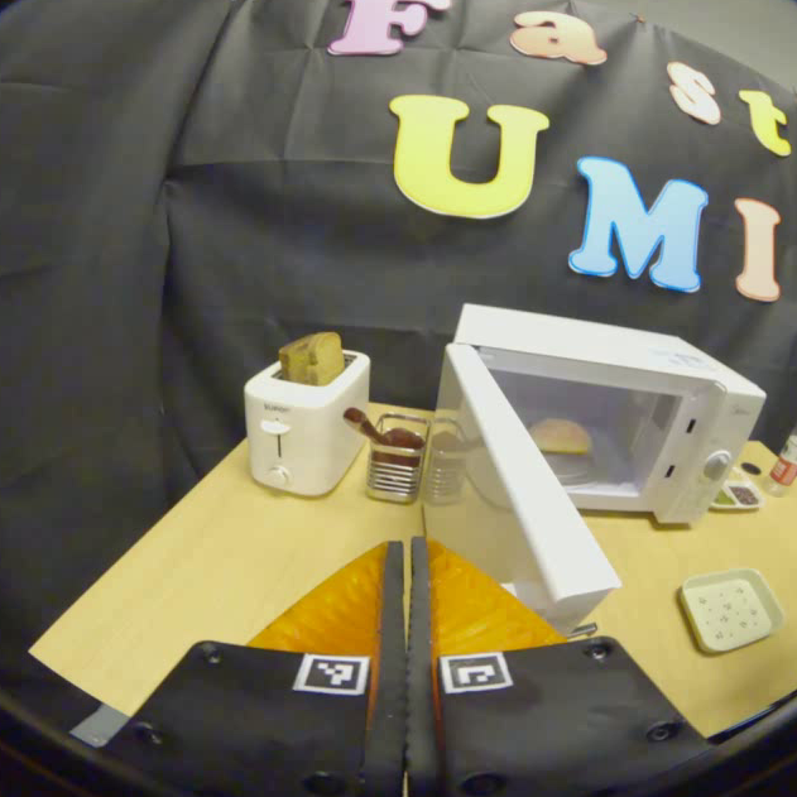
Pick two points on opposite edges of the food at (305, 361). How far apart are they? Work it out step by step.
Real span ≈ 9.2 cm
Edge pixels: (281, 366), (343, 354)
Apparent span = √((343 − 281)² + (366 − 354)²) = 63 px
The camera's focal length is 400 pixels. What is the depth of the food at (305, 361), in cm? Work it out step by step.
Distance = focal length × real span ÷ apparent span = 400 × 9.2 ÷ 63 = 58.4 cm
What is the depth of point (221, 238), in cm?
76.4
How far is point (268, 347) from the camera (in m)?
0.841
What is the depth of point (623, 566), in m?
0.418
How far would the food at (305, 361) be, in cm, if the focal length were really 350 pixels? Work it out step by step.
Distance = focal length × real span ÷ apparent span = 350 × 9.2 ÷ 63 = 51.1 cm
